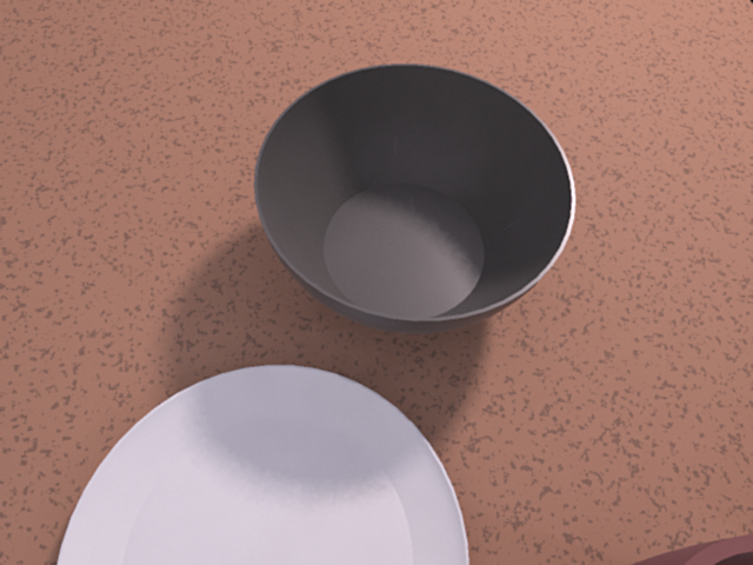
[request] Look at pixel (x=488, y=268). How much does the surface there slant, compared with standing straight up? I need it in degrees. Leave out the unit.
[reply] 38
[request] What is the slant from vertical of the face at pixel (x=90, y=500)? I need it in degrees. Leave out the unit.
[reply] 55
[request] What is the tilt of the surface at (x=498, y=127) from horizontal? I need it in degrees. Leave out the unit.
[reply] 73
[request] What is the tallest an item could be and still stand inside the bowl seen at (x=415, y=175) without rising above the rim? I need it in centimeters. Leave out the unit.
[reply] 7
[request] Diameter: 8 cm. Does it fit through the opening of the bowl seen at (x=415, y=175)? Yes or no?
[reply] Yes
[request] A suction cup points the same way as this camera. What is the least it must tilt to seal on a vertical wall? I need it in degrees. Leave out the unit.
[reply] 61
